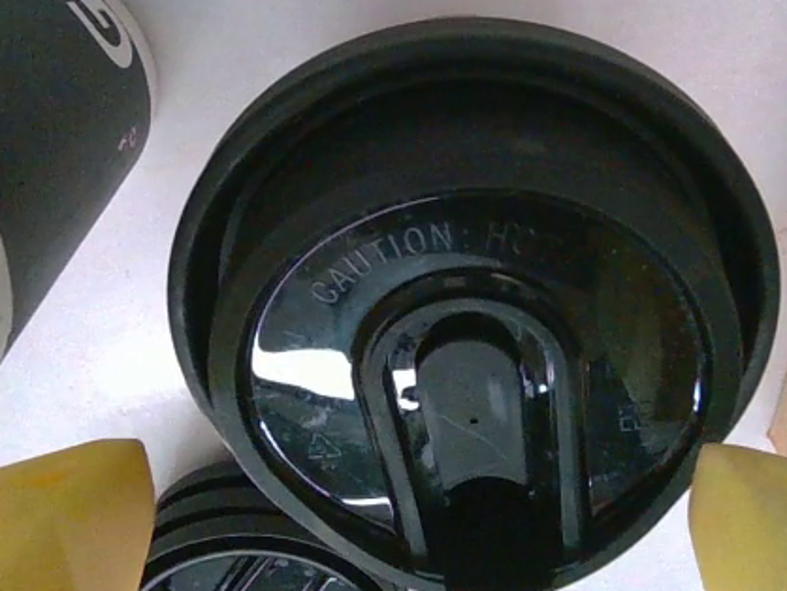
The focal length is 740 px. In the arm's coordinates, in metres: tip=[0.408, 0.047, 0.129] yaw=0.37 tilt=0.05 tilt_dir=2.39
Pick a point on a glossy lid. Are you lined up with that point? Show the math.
Glossy lid: pixel (471, 307)
Going straight down, the gripper lands at: (423, 444)
Gap right in the picture ≈ 0.006 m
Gap up in the picture ≈ 0.023 m
Picture right, in the arm's axes = (cos(yaw), sin(yaw)) = (cos(0.37), sin(0.37)) = (0.932, 0.362)
Picture up, in the arm's axes = (-sin(yaw), cos(yaw)) = (-0.362, 0.932)
Move = gap right × picture right + gap up × picture up = 0.006 × (0.932, 0.362) + 0.023 × (-0.362, 0.932) = (-0.003, 0.024) m
Goal = tip + move = (0.408, 0.047) + (-0.003, 0.024) = (0.405, 0.071) m
Distance to move = √((-0.003)² + 0.024²) = 0.024 m
Lined up (within 0.02 m)? 0.024 ≥ 0.02, so no
